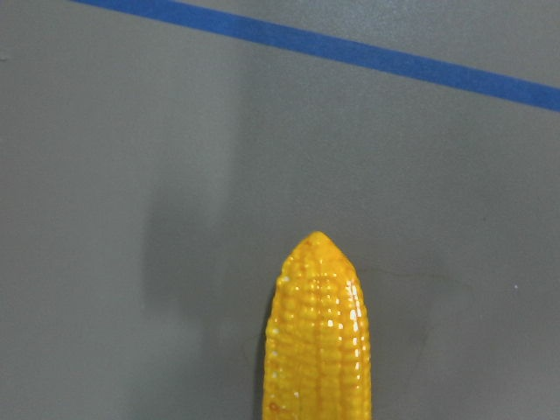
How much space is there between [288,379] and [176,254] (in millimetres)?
77

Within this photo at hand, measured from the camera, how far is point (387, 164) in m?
0.18

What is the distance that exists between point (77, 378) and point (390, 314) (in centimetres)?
15.5

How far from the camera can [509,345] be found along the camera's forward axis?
188 millimetres

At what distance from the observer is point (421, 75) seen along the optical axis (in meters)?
0.18

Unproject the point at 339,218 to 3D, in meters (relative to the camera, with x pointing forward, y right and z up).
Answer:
(0.187, 0.027, -0.005)

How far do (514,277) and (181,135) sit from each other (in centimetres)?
16.8

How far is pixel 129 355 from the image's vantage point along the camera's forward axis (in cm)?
19.5

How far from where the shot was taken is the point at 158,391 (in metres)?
0.20

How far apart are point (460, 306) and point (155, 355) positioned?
14.6 centimetres

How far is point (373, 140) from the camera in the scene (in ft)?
0.61

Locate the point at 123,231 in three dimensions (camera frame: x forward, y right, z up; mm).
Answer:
(192, -74, -11)

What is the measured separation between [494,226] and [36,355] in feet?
0.75

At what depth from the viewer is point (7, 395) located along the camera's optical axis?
199mm

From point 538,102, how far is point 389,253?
0.311 ft

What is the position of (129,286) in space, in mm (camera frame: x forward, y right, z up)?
(193, -72, -37)

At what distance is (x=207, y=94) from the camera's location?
187 mm

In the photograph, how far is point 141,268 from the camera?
0.19 m
